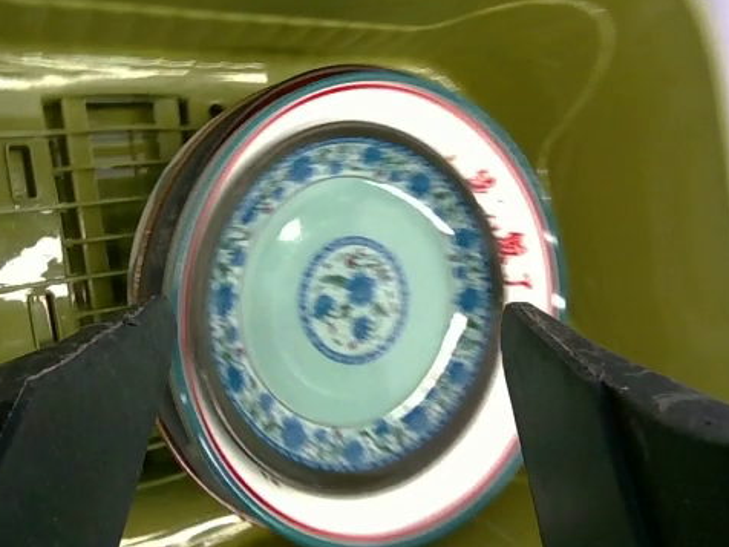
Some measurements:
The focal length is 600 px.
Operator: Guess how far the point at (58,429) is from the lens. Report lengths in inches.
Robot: around 3.8 inches
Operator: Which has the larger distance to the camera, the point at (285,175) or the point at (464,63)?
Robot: the point at (464,63)
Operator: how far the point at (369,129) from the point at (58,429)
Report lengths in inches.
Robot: around 7.3 inches
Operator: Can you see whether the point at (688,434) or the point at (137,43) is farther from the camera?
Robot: the point at (137,43)
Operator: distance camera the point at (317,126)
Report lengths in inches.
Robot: around 9.4 inches
